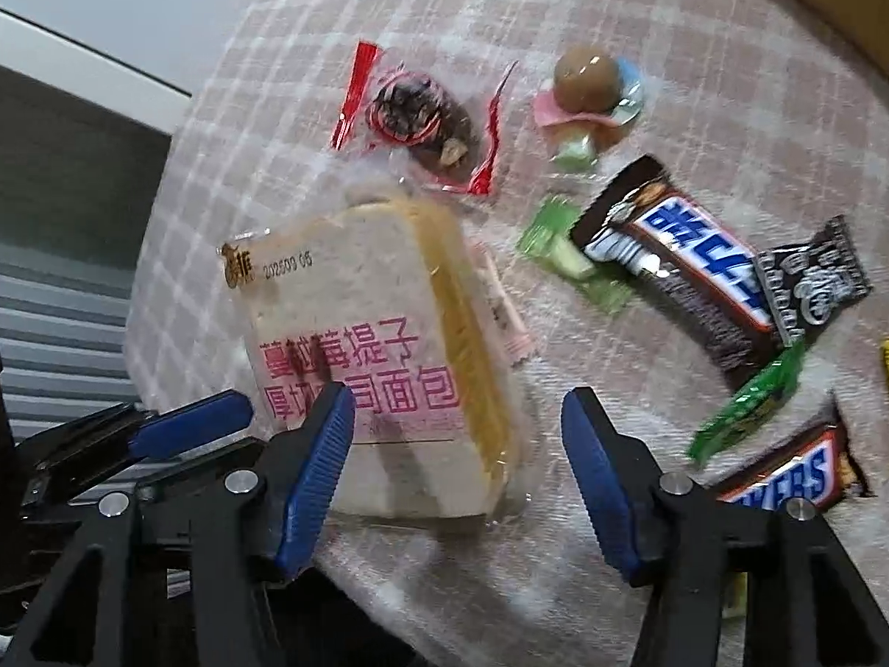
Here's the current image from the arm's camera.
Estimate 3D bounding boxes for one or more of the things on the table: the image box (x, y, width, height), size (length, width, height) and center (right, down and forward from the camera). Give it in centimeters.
green candy wrapper: [687, 339, 118, 127]; [4.5, 1.5, 2.0]; [8.9, 2.4, 11.1] cm
red clear snack packet: [330, 40, 185, 156]; [9.0, 6.4, 2.7]; [-1.5, -9.9, 17.5] cm

